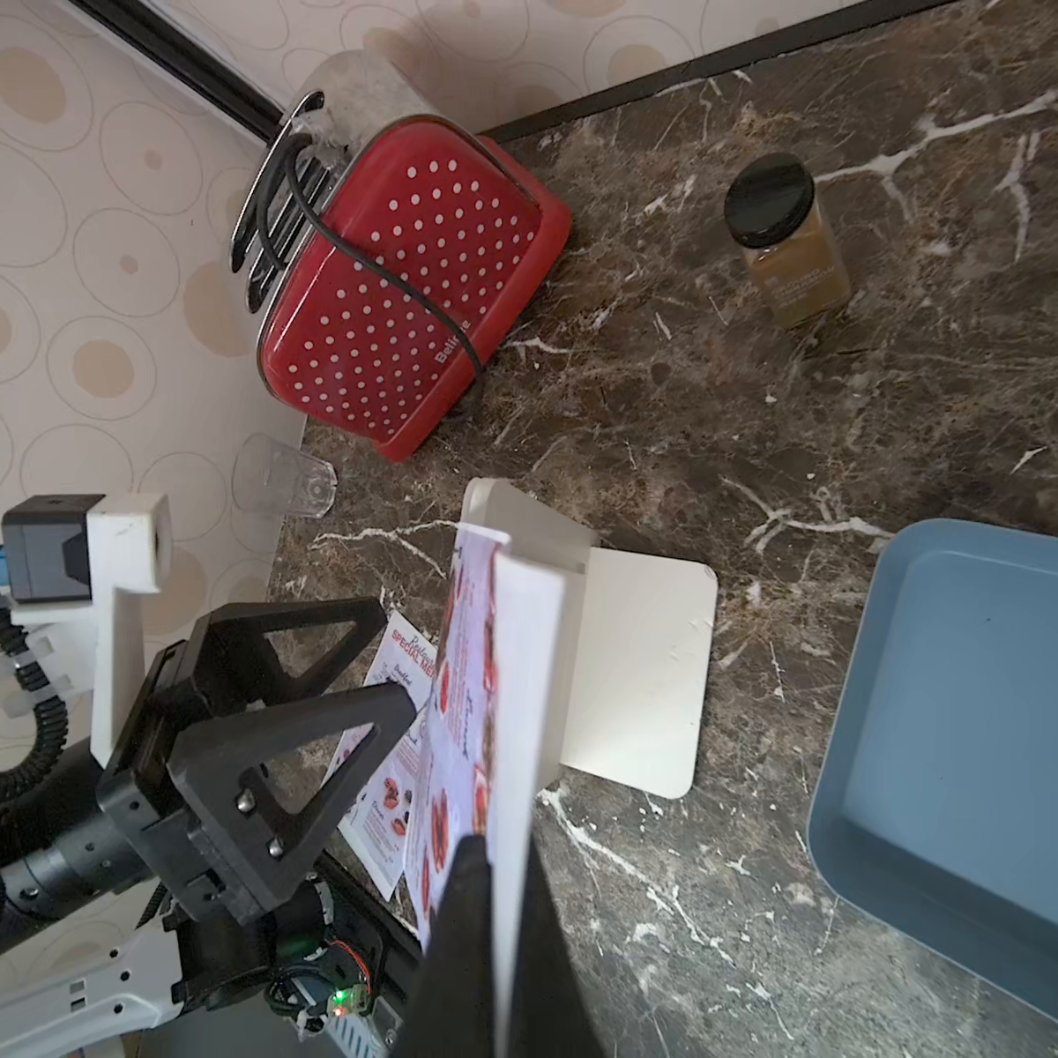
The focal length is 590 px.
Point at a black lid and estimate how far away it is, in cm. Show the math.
Pixel: (771, 192)
Edges: (746, 167), (790, 235)
Size in the image = √((790 - 746)² + (235 - 167)²) = 81 px
Real size ≈ 4.4 cm
Depth = focal length × real size / size in the image = 590 × 4.4 / 81 = 32.0 cm
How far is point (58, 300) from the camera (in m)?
0.614
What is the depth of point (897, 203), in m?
0.367
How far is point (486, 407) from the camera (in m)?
0.563
